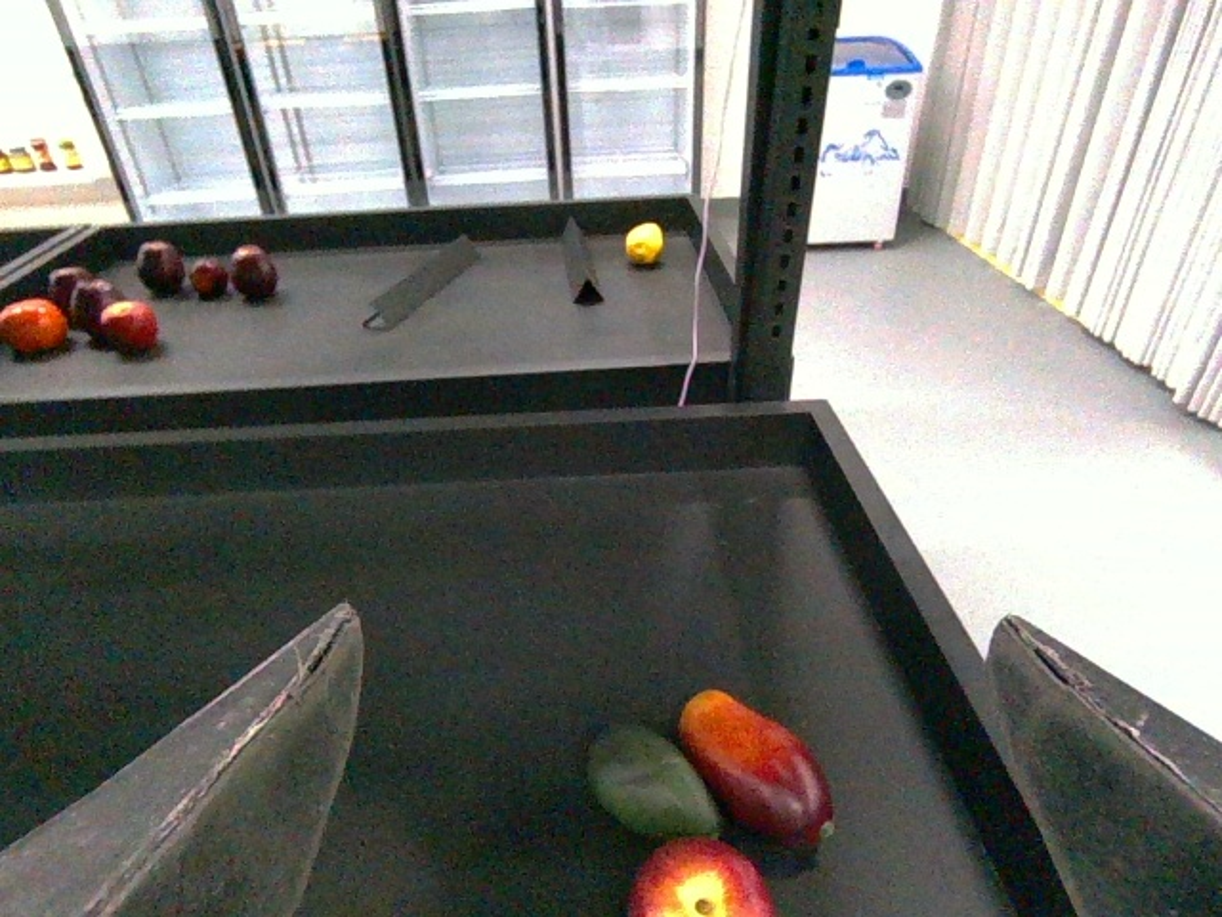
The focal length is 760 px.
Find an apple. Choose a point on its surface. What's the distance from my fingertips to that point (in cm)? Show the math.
Where the fingertips would meet: at (671, 638), depth ≈ 10.0 cm
Apple: at (701, 881), depth ≈ 40.7 cm
Forward = object depth − fingertip depth = 40.7 − 10.0 = 30.7 cm
Right of the fingertips ≈ 4.1 cm
Down from the fingertips ≈ 20.1 cm
Straight-line distance = √(forward² + right² + down²) = √(30.7² + 4.1² + 20.1²) = 36.9 cm
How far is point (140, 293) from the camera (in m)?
1.327
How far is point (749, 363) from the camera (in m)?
0.854
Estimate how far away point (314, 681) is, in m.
0.084
